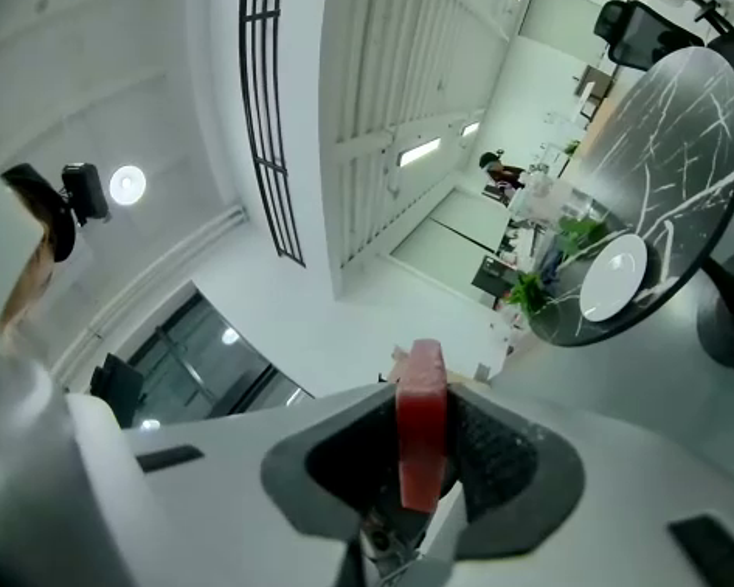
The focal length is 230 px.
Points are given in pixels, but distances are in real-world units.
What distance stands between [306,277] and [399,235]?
181.2cm

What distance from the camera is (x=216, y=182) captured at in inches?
135.38

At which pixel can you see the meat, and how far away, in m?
[421,441], 0.085 m

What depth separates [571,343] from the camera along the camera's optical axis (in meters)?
0.30

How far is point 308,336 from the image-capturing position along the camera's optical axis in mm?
3174

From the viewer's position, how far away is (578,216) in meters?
0.42

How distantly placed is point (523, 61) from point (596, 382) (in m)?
6.22

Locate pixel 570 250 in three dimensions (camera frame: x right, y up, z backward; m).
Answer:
(0.468, 0.093, -0.409)

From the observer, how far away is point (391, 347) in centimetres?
307.7

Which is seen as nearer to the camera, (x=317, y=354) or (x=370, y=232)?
(x=317, y=354)

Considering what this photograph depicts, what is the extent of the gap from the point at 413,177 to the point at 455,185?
7.187ft

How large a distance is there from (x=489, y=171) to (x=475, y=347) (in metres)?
2.31

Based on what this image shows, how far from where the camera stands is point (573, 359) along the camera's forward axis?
115.0 cm

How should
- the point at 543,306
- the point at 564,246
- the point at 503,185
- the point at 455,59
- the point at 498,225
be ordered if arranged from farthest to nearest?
the point at 498,225 > the point at 455,59 > the point at 503,185 > the point at 543,306 > the point at 564,246

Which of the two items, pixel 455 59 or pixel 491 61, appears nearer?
pixel 455 59

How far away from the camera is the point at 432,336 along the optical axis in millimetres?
3137

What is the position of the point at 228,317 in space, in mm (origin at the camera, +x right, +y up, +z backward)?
(-1999, -365, -3302)

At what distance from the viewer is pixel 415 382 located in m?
0.09

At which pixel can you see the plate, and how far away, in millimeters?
(612, 275), 239 millimeters
